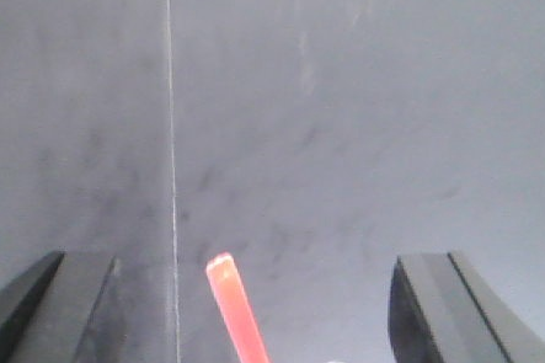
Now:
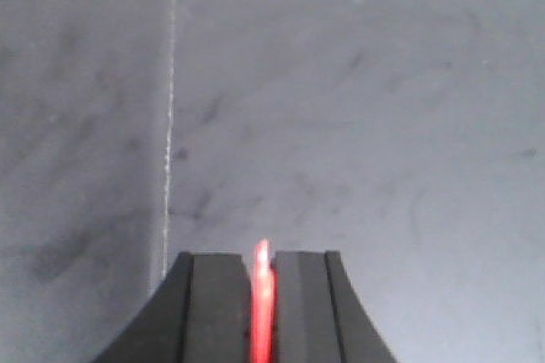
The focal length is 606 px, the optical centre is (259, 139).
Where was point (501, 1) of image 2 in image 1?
[418, 82]
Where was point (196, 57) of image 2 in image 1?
[190, 143]
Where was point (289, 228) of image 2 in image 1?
[270, 265]
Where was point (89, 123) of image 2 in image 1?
[113, 199]
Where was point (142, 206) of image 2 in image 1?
[156, 257]
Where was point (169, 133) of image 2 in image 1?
[173, 201]
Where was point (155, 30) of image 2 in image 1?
[159, 126]
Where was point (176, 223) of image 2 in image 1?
[184, 268]
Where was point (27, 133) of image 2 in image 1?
[68, 210]
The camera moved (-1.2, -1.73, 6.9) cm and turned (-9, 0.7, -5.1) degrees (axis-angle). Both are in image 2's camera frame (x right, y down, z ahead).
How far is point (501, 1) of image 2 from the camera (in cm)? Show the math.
In image 1: (418, 82)
Lens distortion: small
Corrected for the turn = (418, 82) rotated by (9, -0.7, 5.1) degrees = (423, -1)
Disparity in x = 423 − 501 = -78 px
Pixels from centre = 423 − 259 = 164 px
Depth = (focal length × move right − pixels from centre × move ahead) ÷ disparity = (606 × (-1.2) − 164 × 6.9) ÷ (-78) = (-727.2 − 1131.6) ÷ (-78) = -1858.8 ÷ (-78) = 23.8 cm
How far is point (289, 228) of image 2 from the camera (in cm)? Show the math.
In image 1: (270, 265)
Lens distortion: small
Corrected for the turn = (270, 265) rotated by (9, -0.7, 5.1) degrees = (256, 168)
Disparity in y = 168 − 228 = -60 px
Pixels from centre = 168 − 139 = 29 px
Depth = (focal length × move down − pixels from centre × move ahead) ÷ disparity = (606 × (-1.73) − 29 × 6.9) ÷ (-60) = (-1048.38 − 200.1) ÷ (-60) = -1248.48 ÷ (-60) = 20.8 cm
